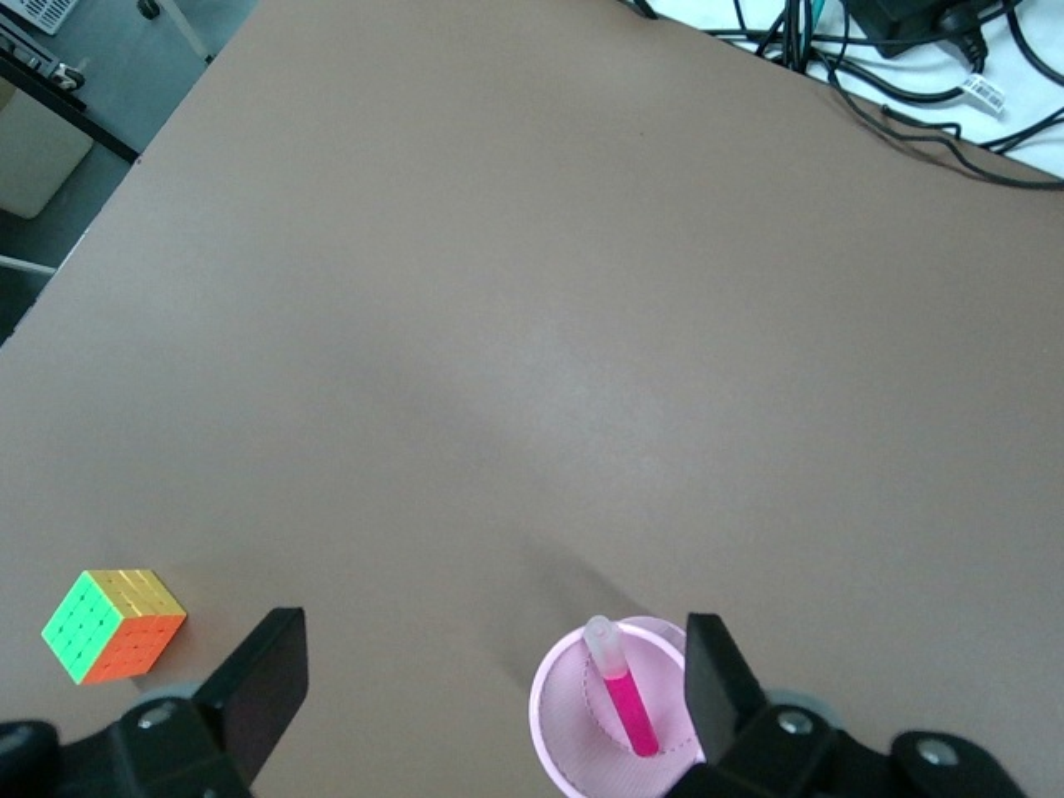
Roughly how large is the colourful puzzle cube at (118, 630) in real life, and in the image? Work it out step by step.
True size: about 8.3 cm
Edges: (68, 594), (157, 658)
Size in the image = sqrt((157 - 68)^2 + (658 - 594)^2) = 110 px
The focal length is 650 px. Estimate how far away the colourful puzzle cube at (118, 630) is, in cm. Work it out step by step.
Depth = focal length * true size / size in the image = 650 * 8.3 / 110 = 49.0 cm
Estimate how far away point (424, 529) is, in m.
0.474
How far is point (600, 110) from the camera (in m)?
0.509
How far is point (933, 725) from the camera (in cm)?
35.2
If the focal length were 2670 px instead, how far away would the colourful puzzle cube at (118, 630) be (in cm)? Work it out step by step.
Depth = focal length * true size / size in the image = 2670 * 8.3 / 110 = 201.5 cm
